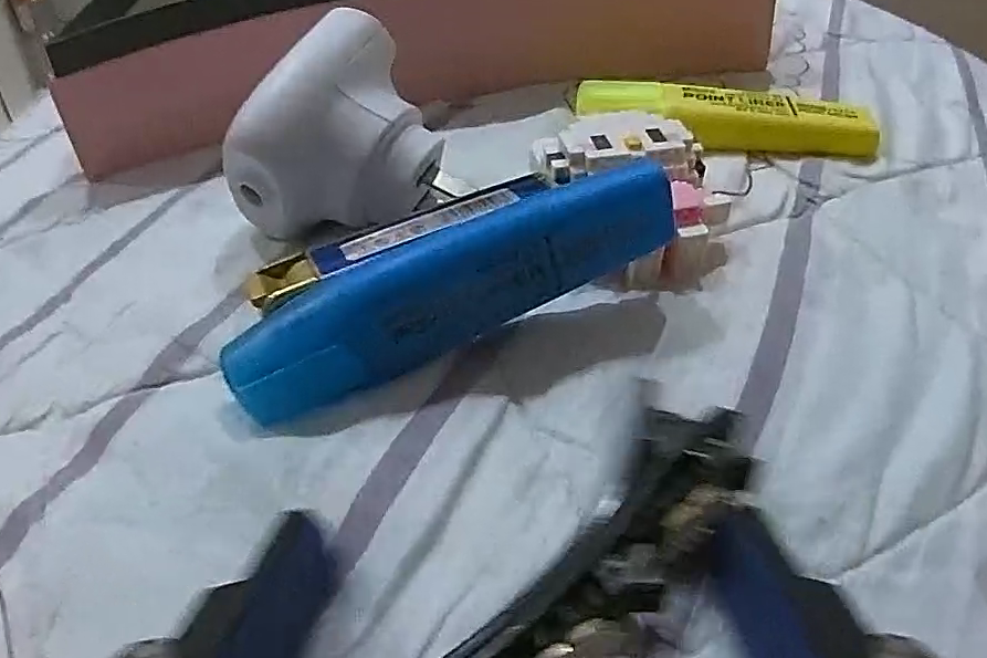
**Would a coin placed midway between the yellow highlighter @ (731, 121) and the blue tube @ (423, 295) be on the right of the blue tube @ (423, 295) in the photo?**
yes

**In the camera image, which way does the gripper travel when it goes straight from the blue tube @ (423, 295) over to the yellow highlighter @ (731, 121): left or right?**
right

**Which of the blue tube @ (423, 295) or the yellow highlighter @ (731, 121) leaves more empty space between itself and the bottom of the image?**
the yellow highlighter

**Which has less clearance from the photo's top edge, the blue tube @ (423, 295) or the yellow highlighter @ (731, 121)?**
the yellow highlighter

